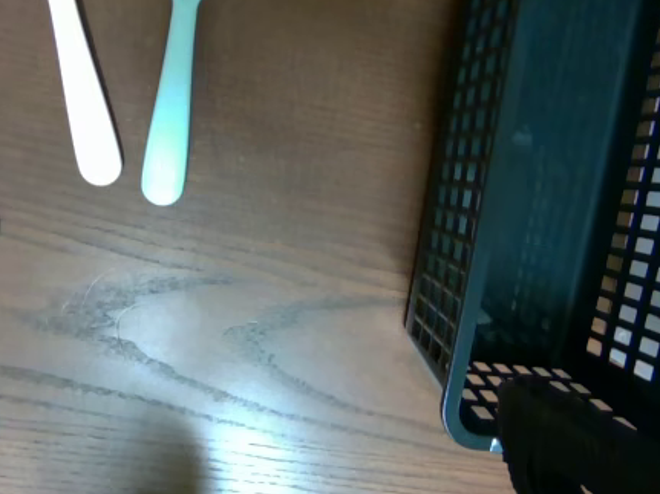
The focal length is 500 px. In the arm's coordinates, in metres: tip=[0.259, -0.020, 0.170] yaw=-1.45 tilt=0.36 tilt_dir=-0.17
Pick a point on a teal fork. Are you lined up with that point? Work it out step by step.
Teal fork: at (176, 72)
Where the gripper would land: (225, 248)
Gap right in the image ~ -0.026 m
Gap up in the image ~ 0.093 m
Image right, in the arm's axes = (cos(yaw), sin(yaw)) = (cos(-1.45), sin(-1.45)) = (0.121, -0.993)
Image up, in the arm's axes = (-sin(yaw), cos(yaw)) = (0.993, 0.121)
Move = gap right * image right + gap up * image up = -0.026 * (0.121, -0.993) + 0.093 * (0.993, 0.121) = (0.089, 0.037) m
Target = tip + move = (0.259, -0.020) + (0.089, 0.037) = (0.348, 0.017) m
Length of the move = sqrt(0.089**2 + 0.037**2) = 0.096 m
Lined up (within 0.02 m)? 0.096 >= 0.02, so no
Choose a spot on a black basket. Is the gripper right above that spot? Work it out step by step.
Black basket: at (579, 276)
Where the gripper would land: (225, 248)
Gap right in the image ~ 0.209 m
Gap up in the image ~ -0.016 m
Image right, in the arm's axes = (cos(yaw), sin(yaw)) = (cos(-1.45), sin(-1.45)) = (0.121, -0.993)
Image up, in the arm's axes = (-sin(yaw), cos(yaw)) = (0.993, 0.121)
Move = gap right * image right + gap up * image up = 0.209 * (0.121, -0.993) + (-0.016) * (0.993, 0.121) = (0.009, -0.209) m
Target = tip + move = (0.259, -0.020) + (0.009, -0.209) = (0.268, -0.229) m
Length of the move = sqrt(0.009**2 + (-0.209)**2) = 0.209 m
Lined up (within 0.02 m)? 0.209 >= 0.02, so no
